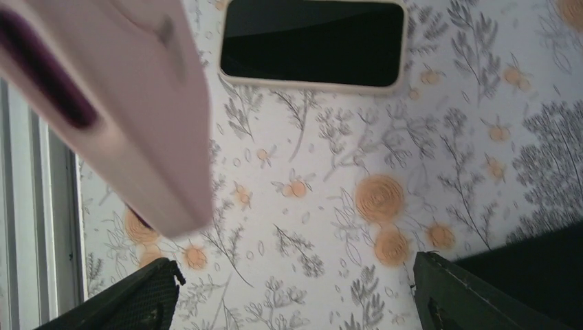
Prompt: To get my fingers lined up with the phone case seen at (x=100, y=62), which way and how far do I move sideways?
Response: Left: 1.2 in

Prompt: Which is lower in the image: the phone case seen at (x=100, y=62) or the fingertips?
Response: The fingertips

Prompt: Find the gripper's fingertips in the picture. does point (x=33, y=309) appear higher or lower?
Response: Lower

